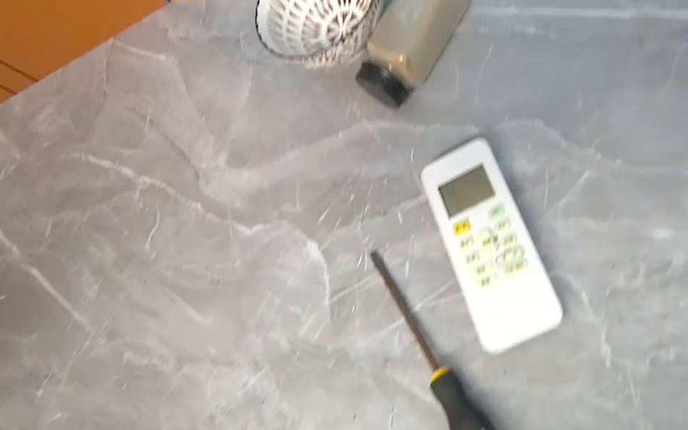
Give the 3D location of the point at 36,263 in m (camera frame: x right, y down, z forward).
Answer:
(-0.307, 0.044, 0.558)

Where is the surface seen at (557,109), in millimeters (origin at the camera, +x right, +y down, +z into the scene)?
(156, -72, 335)

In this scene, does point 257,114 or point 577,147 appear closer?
point 577,147

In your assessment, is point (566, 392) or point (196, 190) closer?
point (566, 392)

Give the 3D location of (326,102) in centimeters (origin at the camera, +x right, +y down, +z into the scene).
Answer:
(-1.3, -9.4, 43.7)

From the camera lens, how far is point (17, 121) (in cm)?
65.3

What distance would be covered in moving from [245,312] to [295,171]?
0.12m

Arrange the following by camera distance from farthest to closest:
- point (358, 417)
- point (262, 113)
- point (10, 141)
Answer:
point (10, 141) > point (262, 113) > point (358, 417)

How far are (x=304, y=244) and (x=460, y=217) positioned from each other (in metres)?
0.14

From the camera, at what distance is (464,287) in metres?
0.32

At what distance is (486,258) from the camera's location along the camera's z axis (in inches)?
12.46

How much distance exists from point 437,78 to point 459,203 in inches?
4.36

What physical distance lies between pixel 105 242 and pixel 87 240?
0.086 feet

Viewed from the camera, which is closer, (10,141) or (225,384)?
(225,384)

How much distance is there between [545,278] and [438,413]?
11.0 cm

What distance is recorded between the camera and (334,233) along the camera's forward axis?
0.40 meters

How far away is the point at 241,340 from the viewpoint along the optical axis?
0.41m

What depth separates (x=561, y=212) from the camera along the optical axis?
0.32m

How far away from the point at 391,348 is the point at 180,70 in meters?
0.36

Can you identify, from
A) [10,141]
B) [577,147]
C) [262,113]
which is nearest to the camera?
[577,147]

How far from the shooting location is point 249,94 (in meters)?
0.48

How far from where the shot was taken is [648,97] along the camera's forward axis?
30.6 centimetres

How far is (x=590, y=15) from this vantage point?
1.116 feet
